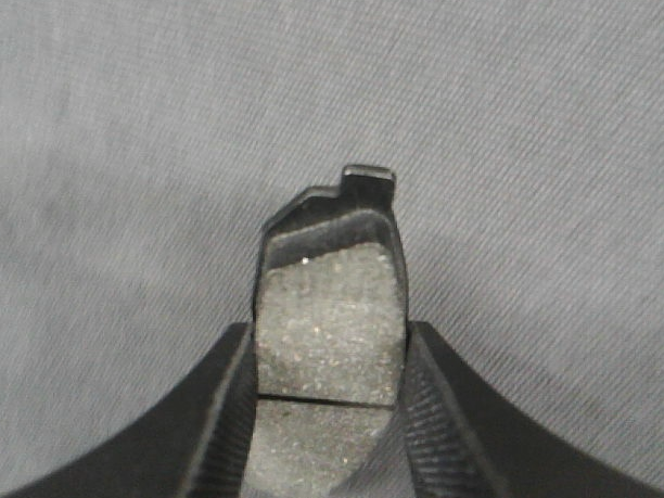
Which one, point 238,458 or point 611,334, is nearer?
point 238,458

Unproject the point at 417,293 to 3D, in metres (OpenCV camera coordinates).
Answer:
(0.025, 0.013, 0.159)

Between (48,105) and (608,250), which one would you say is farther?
(48,105)

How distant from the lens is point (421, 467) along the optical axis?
0.343ft

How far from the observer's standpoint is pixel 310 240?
0.111 metres

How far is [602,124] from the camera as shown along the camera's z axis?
0.472 feet

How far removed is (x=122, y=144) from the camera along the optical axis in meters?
0.170

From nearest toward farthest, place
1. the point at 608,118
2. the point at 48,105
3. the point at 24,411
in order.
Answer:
the point at 608,118 < the point at 48,105 < the point at 24,411

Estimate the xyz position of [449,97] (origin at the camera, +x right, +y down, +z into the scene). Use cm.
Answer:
(3.3, -4.3, 15.0)

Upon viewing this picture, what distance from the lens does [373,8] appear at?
0.149 m

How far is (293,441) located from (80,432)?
102 mm

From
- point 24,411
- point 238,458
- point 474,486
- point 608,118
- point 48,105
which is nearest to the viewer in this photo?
point 474,486

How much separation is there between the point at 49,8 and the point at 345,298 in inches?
5.42

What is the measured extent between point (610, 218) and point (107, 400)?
0.169 metres

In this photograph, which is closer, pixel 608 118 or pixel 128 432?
pixel 128 432

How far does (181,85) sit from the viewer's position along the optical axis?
0.536 ft

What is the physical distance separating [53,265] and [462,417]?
0.153 m

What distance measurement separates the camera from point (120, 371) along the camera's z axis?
0.603 feet

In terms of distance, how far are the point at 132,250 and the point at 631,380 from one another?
0.507 feet

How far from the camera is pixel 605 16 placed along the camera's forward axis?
0.139 m

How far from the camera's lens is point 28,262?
0.602 ft

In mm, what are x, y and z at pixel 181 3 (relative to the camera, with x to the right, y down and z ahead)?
(-45, -74, 159)

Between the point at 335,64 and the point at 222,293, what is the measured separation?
7.9 cm
